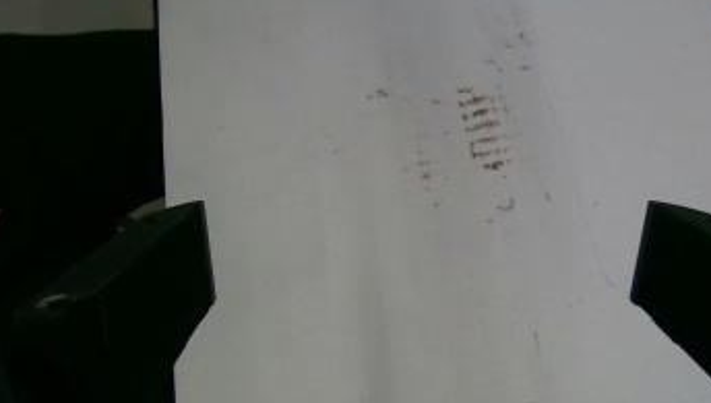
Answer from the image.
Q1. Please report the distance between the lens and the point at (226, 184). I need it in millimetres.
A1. 324mm

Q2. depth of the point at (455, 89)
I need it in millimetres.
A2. 355mm

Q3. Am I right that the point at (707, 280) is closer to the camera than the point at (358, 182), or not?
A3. yes

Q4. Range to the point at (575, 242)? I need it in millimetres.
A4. 327mm

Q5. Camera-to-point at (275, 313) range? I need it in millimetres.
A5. 302mm

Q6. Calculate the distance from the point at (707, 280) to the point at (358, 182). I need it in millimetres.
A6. 261mm

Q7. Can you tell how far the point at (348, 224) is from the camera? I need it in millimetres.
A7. 321mm

